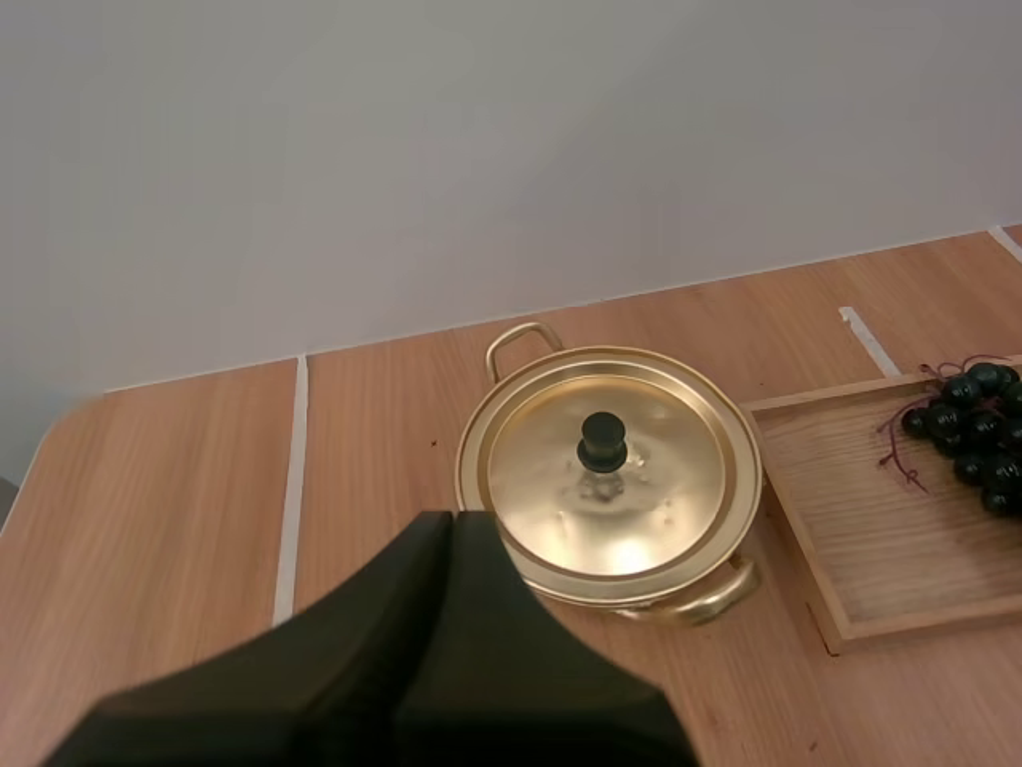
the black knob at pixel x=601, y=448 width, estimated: 23 mm.
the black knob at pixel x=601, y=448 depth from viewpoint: 329 mm.
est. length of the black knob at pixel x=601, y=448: 34 mm.
